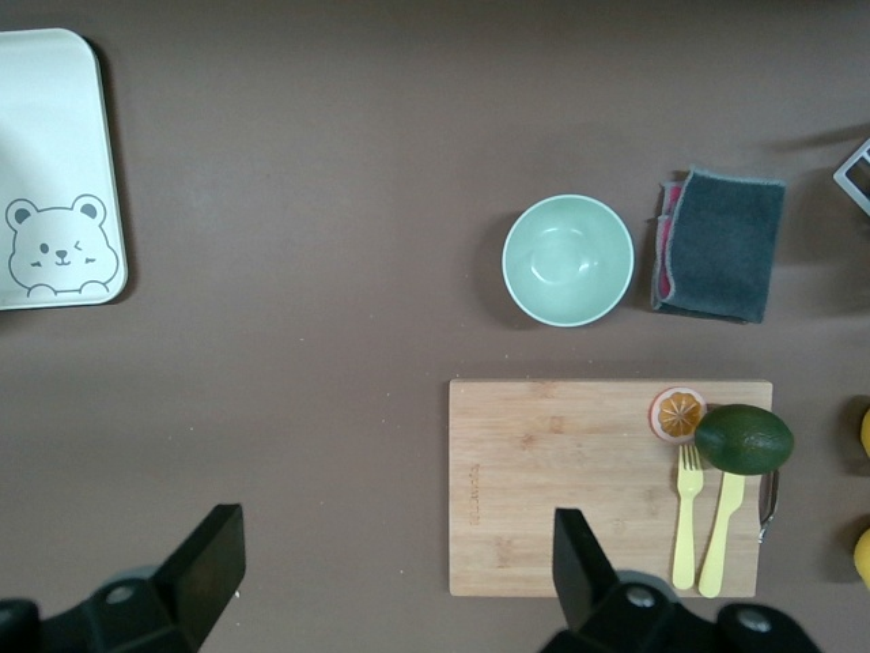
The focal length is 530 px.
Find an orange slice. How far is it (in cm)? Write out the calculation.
Location: (677, 408)
Edges: (663, 438), (688, 388)
Size in the image = √((688 − 663)² + (438 − 388)²) = 56 px
Actual size ≈ 5.7 cm
Depth = focal length × actual size / size in the image = 530 × 5.7 / 56 = 53.9 cm
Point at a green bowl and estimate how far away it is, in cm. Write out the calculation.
Location: (568, 252)
Edges: (567, 195), (567, 325)
Size in the image = 325 − 195 = 130 px
Actual size ≈ 12.1 cm
Depth = focal length × actual size / size in the image = 530 × 12.1 / 130 = 49.3 cm
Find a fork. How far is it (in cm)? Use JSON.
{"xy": [689, 475], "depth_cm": 53.9}
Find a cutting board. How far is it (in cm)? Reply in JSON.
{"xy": [538, 448], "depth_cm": 54.7}
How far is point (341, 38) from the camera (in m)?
0.515
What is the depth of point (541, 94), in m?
0.516
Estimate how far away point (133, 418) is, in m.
0.569
